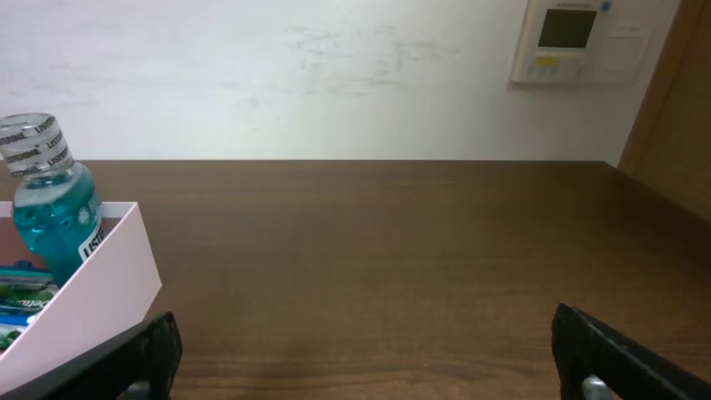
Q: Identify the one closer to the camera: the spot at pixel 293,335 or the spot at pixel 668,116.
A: The spot at pixel 293,335
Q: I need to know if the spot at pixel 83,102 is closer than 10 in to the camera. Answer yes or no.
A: No
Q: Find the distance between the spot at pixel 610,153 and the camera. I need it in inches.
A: About 26.3 in
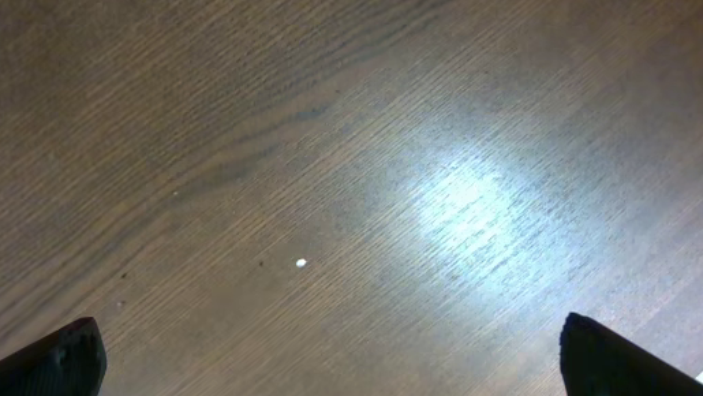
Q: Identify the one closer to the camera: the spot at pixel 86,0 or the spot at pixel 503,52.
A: The spot at pixel 86,0
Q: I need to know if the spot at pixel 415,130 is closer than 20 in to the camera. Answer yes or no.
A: Yes
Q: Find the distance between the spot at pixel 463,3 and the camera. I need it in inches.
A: About 9.4 in
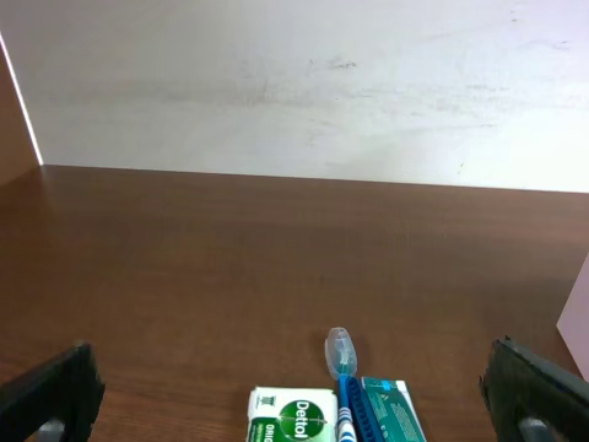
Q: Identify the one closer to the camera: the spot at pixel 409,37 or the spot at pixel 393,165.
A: The spot at pixel 409,37
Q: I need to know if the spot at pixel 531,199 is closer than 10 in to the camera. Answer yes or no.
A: No
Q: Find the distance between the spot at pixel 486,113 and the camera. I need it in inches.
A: About 21.6 in
